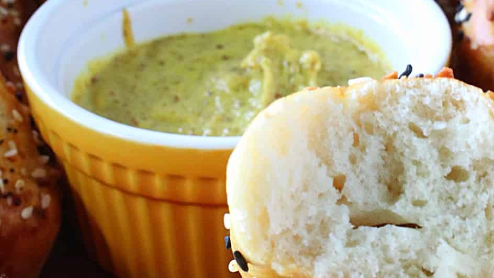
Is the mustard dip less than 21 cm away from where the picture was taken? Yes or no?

No.

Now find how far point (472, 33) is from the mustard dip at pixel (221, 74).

Around 5.4 cm.

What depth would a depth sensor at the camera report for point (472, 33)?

Around 28.7 cm.

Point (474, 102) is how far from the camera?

Around 21.1 cm.

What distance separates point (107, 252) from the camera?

Around 27.4 cm.

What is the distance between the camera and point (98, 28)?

Around 29.2 cm.

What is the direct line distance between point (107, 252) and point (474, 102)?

Around 9.8 cm.

